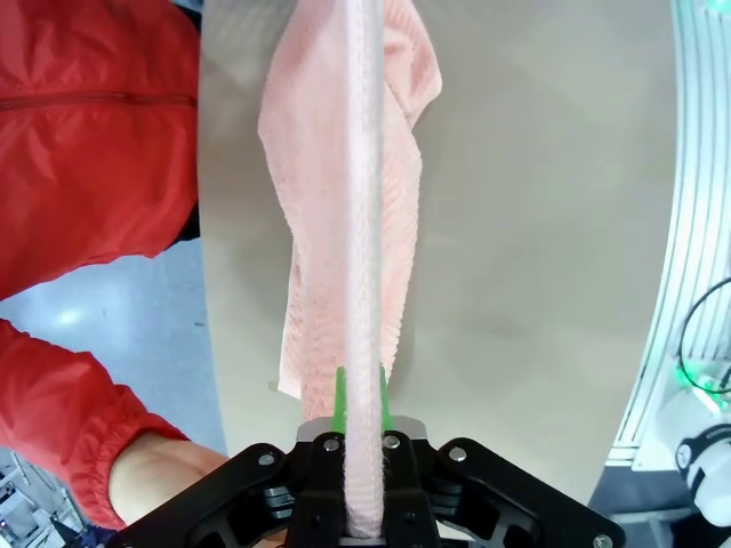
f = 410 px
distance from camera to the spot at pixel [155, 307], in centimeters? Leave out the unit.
170.3
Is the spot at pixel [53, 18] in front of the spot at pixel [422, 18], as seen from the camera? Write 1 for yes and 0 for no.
1
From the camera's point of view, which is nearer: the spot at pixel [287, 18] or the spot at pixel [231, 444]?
spot at pixel [287, 18]
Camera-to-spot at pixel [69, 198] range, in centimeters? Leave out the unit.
33.6
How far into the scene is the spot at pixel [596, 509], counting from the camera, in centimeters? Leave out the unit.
160.6
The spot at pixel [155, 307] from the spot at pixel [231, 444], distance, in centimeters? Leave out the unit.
129.6
